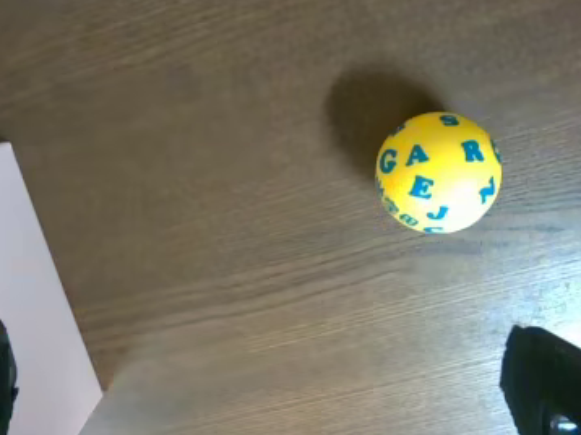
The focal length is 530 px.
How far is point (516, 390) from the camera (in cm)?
9.2
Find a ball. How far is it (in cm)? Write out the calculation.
Position in the image: (437, 180)
Edges: (377, 172), (500, 172)
Apparent size = 500 - 377 = 123 px
Actual size ≈ 6.2 cm
Depth = focal length × actual size / apparent size = 530 × 6.2 / 123 = 26.7 cm
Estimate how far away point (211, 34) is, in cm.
32.1
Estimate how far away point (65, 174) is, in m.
0.341
